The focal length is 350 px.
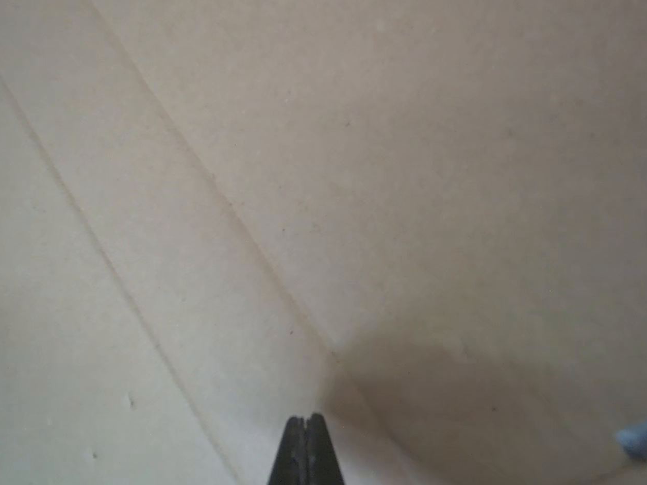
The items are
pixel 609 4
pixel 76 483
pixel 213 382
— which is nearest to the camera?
pixel 609 4

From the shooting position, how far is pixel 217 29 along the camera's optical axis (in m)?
0.11

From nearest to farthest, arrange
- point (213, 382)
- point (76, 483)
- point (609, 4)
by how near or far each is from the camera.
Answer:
point (609, 4), point (213, 382), point (76, 483)

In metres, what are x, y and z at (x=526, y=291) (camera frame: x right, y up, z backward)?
(0.051, -0.012, -0.091)

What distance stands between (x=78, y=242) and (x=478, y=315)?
15.2cm

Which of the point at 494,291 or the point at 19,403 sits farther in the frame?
the point at 19,403

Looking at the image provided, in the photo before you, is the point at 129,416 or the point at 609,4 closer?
the point at 609,4

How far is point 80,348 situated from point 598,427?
7.10 inches

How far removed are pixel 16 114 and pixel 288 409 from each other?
167mm

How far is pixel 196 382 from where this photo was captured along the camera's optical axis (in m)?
0.13

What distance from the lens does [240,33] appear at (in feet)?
0.36

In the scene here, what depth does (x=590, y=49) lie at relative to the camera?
3.25 inches

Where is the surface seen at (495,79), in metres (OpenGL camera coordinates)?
(0.043, 0.038, -0.089)

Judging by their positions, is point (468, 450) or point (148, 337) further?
point (148, 337)

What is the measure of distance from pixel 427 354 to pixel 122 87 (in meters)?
0.14

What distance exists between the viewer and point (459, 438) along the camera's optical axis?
0.10m

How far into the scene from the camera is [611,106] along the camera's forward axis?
8.2cm

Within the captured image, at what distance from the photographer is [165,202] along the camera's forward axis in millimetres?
124

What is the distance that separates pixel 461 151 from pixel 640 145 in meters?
0.04

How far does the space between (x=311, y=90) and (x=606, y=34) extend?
71 mm

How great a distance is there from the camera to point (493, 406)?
0.10 metres

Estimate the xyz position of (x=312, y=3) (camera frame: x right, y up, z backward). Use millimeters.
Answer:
(-4, 66, -101)

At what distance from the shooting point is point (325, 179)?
0.343ft
